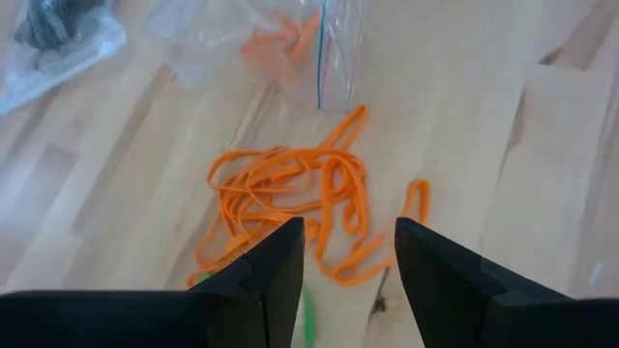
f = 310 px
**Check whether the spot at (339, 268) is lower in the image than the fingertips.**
Yes.

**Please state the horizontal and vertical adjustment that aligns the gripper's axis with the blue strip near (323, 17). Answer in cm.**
Left: 0.2 centimetres, up: 9.0 centimetres.

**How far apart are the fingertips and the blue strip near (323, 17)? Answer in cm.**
20.0 centimetres.

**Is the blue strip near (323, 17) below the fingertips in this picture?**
No.

